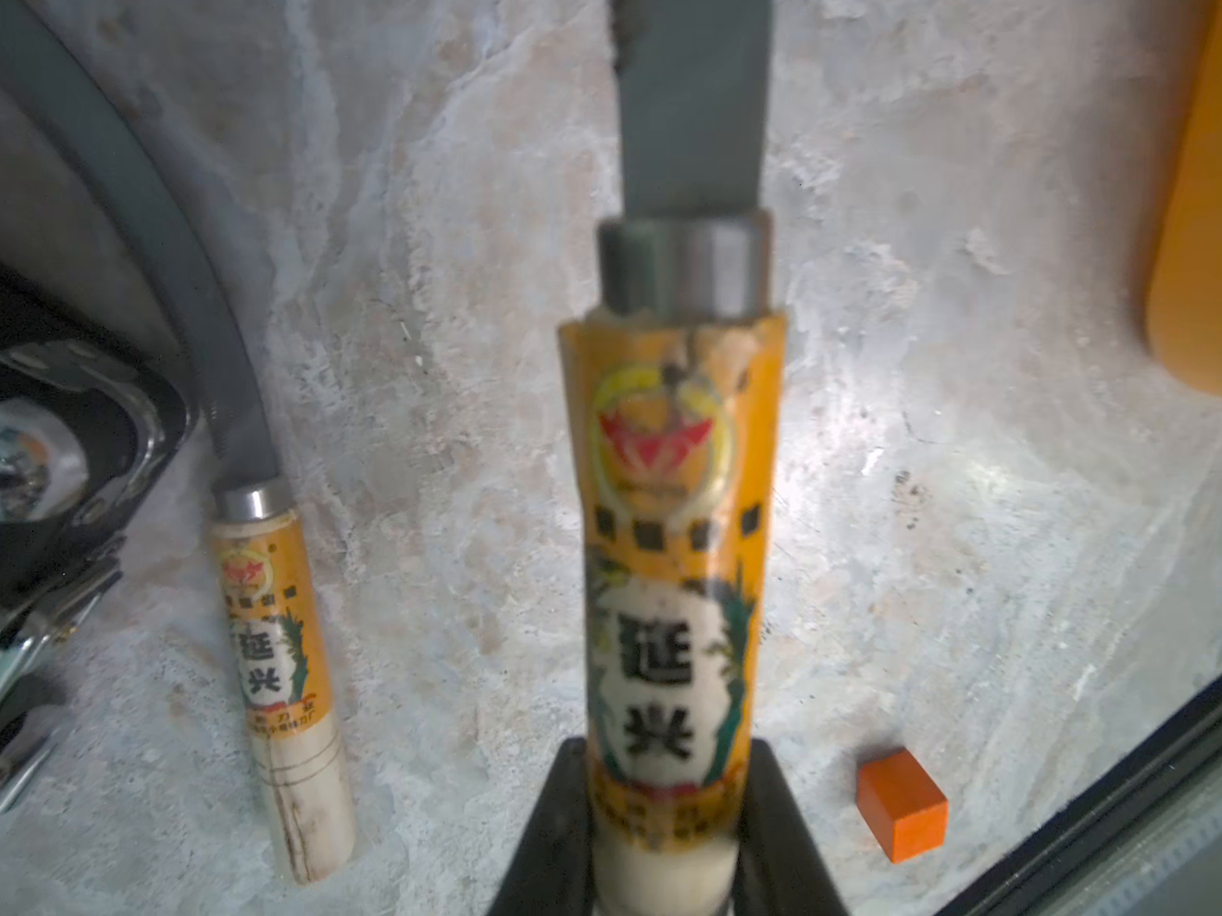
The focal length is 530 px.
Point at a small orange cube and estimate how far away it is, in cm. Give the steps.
Position in the image: (903, 802)
Endpoints: (867, 823), (936, 785)
Size in the image = √((936 - 867)² + (823 - 785)²) = 79 px
Real size ≈ 3.8 cm
Depth = focal length × real size / size in the image = 530 × 3.8 / 79 = 25.5 cm
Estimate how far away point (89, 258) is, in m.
0.130
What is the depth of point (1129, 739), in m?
0.322
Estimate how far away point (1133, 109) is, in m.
0.188
